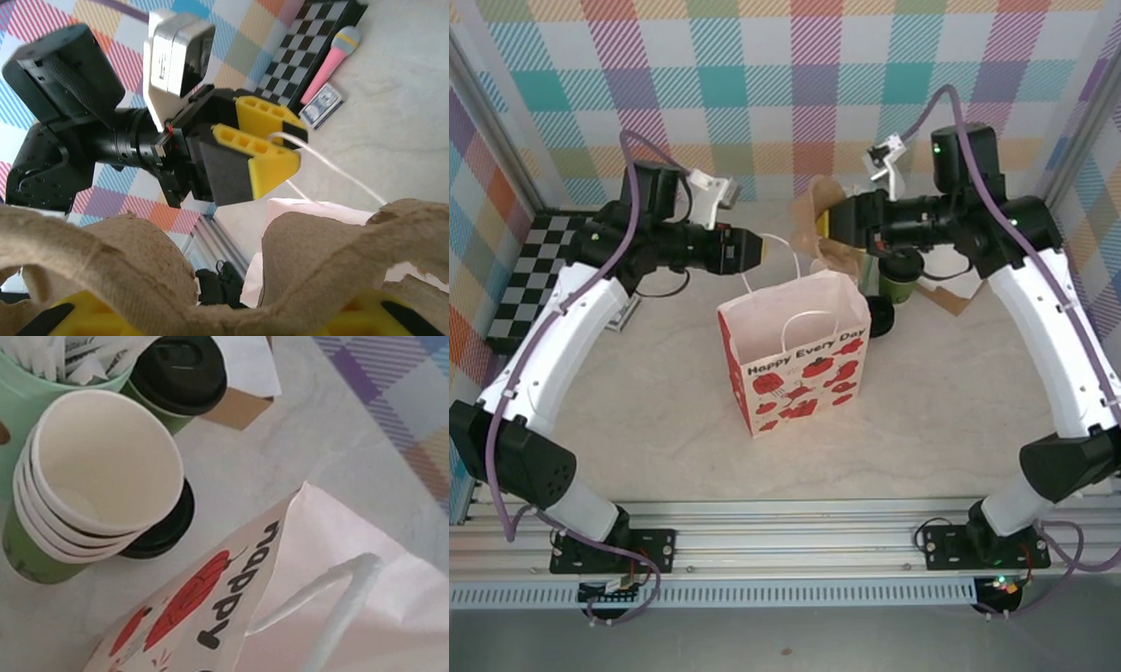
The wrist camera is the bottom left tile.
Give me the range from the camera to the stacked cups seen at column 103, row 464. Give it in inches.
around 14.4 inches
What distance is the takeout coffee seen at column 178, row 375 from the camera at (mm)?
around 401 millimeters
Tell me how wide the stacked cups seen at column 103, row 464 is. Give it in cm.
around 8.1 centimeters
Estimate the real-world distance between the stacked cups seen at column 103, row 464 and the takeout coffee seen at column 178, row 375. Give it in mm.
around 91 millimeters
